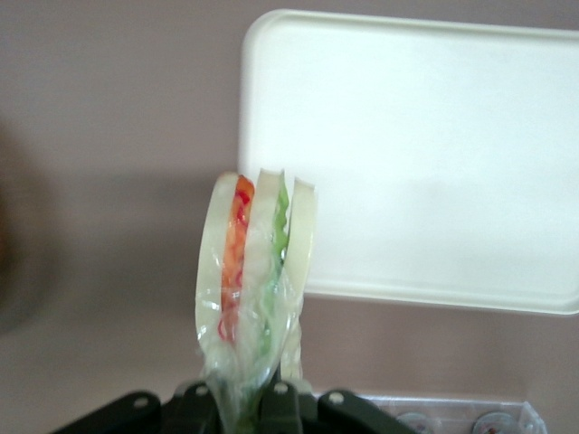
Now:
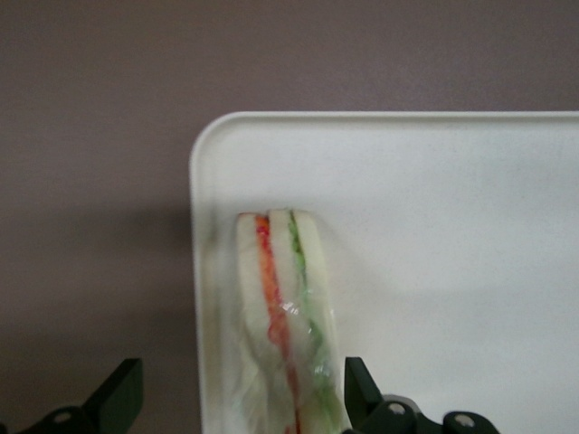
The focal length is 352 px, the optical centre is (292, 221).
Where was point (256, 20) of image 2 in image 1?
out of view
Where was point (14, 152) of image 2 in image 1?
[115, 35]
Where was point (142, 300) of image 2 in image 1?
[201, 154]
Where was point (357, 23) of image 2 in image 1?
out of view
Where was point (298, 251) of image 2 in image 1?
moved
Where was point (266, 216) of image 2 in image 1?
moved
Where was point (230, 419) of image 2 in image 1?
hidden
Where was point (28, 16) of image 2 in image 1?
out of view
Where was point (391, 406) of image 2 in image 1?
on the gripper
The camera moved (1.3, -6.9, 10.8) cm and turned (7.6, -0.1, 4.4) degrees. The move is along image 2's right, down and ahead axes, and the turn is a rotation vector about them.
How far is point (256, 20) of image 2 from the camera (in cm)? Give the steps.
Same point in image 1: out of view, so can't triangulate
Estimated depth: about 22.1 cm
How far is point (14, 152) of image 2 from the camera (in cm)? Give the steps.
Same point in image 1: (115, 35)
Lens distortion: small
With the camera's turn undone = (115, 35) rotated by (-7.6, 0.1, -4.4) degrees = (114, 104)
Shift in x = 114 - 14 = 100 px
Pixels from centre = 114 - 292 = -178 px
Depth = (focal length * move right - pixels from centre * move ahead) / shift = (352 * 1.3 - (-178) * 10.8) / 100 = (457.6 - (-1922.4)) / 100 = 2380 / 100 = 23.8 cm
